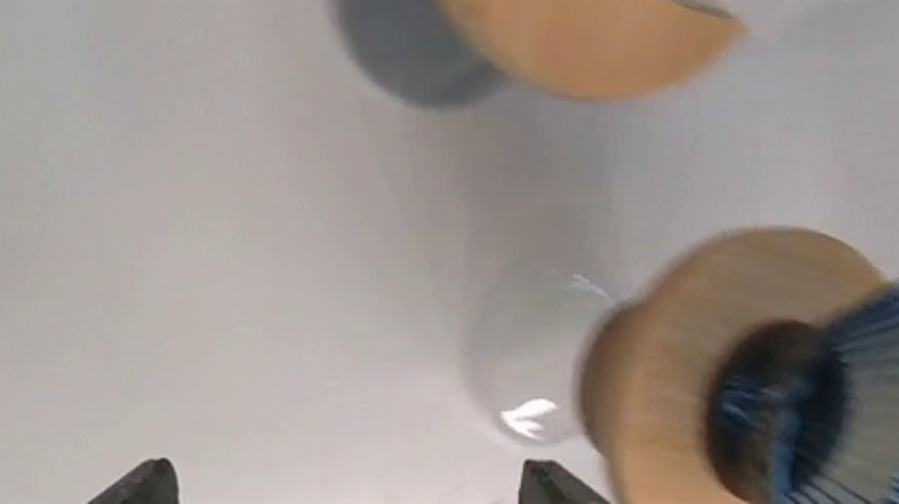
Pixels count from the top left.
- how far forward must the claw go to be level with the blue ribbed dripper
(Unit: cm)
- Approx. 9.6 cm.
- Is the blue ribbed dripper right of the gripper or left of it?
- Right.
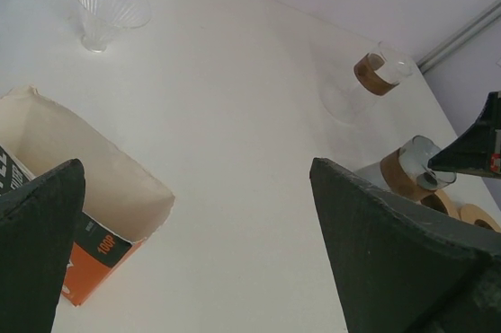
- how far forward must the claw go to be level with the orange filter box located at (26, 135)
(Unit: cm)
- Approx. 9.6 cm.
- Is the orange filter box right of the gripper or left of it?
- Left.
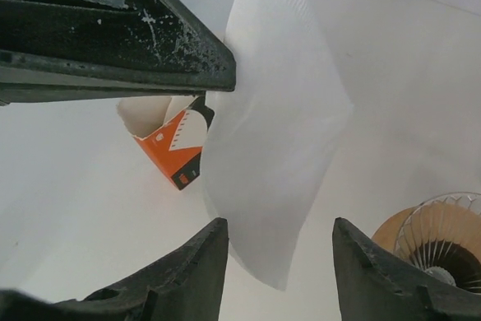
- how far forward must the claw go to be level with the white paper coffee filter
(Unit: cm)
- Approx. 2.5 cm.
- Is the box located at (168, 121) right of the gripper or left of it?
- Left.
